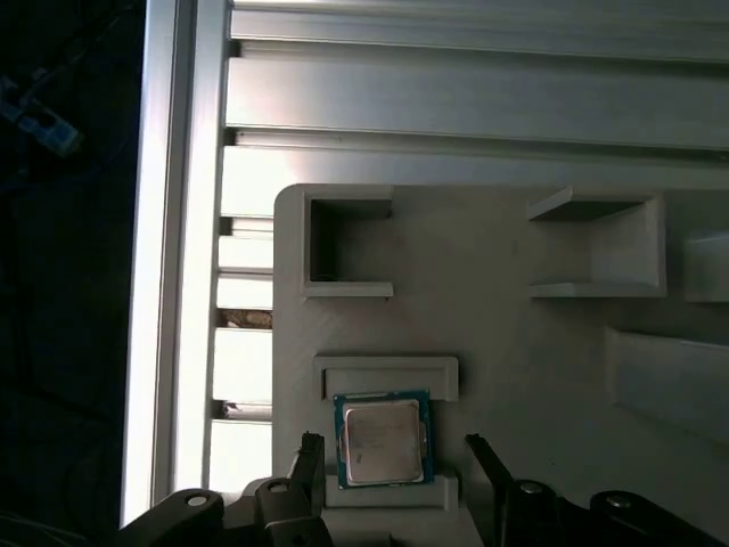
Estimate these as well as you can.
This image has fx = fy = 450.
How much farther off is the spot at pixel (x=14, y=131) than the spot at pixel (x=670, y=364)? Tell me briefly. Roughly 33.8 inches.
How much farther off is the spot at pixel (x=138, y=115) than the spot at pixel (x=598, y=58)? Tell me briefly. Roughly 32.5 inches.
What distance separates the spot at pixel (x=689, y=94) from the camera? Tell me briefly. Roughly 7.9 inches.
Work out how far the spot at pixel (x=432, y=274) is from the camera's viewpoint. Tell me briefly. Around 7.5 inches.
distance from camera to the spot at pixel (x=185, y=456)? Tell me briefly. Estimated at 7.7 inches.
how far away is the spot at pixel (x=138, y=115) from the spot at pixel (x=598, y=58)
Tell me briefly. Straight line: 42.3 inches.
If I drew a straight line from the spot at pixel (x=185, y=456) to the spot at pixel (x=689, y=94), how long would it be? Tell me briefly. Roughly 10.9 inches.
